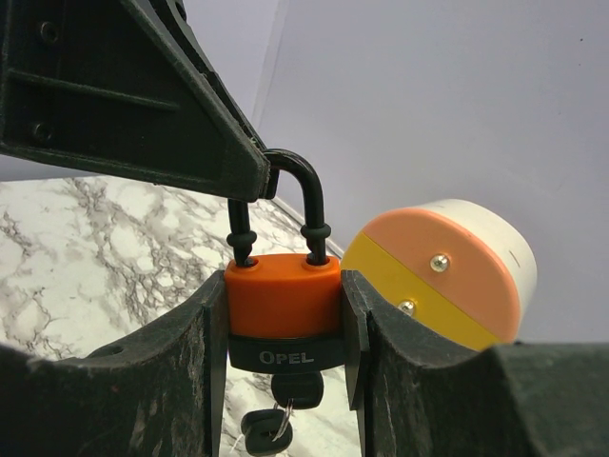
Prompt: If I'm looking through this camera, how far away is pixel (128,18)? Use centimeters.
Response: I'd say 11.0 cm.

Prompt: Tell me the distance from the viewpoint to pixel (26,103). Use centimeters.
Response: Roughly 11.2 cm from the viewpoint.

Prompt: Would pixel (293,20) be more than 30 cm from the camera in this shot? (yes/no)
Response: Yes

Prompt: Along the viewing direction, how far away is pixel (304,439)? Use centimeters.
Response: Its depth is about 41.9 cm.

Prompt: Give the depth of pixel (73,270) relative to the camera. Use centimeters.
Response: 48.9 cm or so.

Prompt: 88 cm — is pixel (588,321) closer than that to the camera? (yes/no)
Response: Yes

